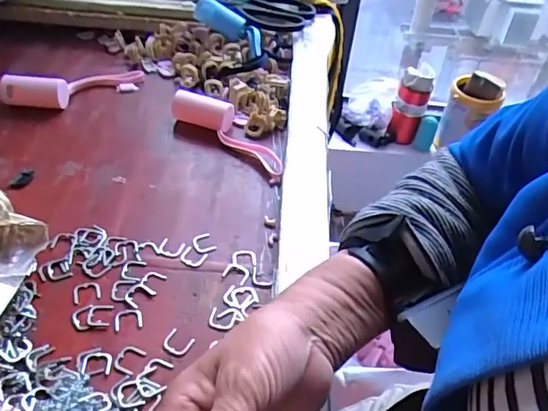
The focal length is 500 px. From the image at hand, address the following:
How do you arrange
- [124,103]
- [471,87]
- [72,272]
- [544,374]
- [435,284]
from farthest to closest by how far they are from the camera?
[471,87], [124,103], [72,272], [435,284], [544,374]

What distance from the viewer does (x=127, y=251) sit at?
40.8cm

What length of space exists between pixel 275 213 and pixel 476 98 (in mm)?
922

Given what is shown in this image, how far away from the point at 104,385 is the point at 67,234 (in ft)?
0.476

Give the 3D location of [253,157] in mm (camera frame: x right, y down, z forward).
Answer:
(-21, -49, 503)

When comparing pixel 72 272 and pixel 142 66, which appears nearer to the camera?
pixel 72 272

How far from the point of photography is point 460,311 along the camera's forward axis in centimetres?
22.7

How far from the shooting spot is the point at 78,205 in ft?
1.457

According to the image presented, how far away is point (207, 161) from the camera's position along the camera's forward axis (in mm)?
505

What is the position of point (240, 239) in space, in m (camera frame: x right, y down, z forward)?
(-0.029, 0.029, 0.426)

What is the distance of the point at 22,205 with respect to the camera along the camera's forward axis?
434 mm

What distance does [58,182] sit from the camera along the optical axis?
46.7cm

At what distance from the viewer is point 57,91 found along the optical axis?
534mm

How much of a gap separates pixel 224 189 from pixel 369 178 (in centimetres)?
90.5

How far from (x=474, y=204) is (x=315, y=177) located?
2.015 feet

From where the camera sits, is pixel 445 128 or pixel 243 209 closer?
pixel 243 209

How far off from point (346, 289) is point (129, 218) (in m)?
0.230

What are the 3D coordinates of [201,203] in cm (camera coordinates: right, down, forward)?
(-6.7, -0.2, 45.9)

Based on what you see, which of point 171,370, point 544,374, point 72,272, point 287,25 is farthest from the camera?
point 287,25

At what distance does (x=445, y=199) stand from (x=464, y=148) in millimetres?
40

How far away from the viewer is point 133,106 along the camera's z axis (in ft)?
1.844

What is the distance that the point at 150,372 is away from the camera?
33.6 centimetres

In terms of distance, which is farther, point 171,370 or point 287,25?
point 287,25
